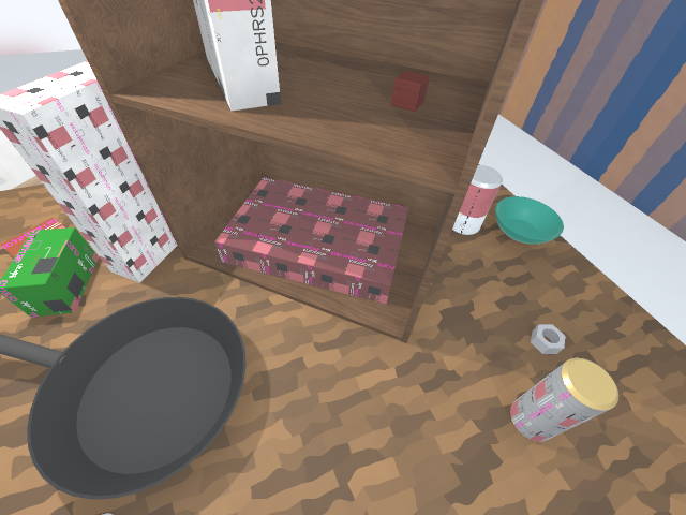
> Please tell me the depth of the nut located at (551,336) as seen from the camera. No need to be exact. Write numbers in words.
Fifty-one centimetres
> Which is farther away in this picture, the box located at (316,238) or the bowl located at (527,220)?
The bowl
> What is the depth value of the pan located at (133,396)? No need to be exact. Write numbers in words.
Forty-three centimetres
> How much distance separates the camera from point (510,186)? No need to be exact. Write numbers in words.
Two hundred twenty-seven centimetres
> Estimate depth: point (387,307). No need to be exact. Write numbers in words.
Fifty-three centimetres
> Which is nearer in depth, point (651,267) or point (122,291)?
Point (122,291)
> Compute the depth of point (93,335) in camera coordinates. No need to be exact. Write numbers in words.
Forty-five centimetres
